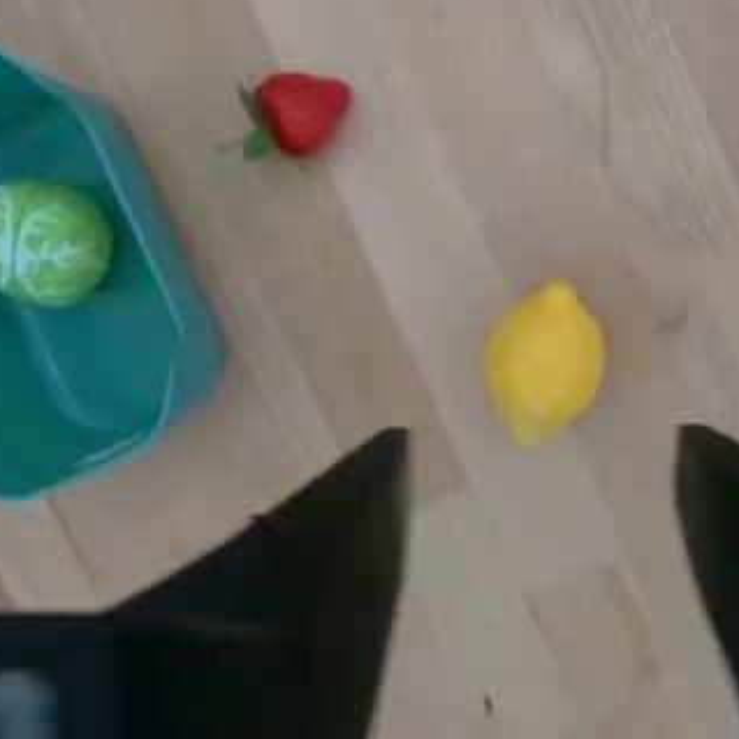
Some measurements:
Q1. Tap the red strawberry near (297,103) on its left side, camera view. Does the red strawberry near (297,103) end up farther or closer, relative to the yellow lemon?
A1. Closer

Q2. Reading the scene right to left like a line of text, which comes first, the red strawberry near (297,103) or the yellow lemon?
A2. The yellow lemon

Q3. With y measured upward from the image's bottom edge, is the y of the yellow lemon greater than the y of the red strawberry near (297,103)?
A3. No

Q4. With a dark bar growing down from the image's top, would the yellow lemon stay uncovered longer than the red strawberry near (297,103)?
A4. Yes

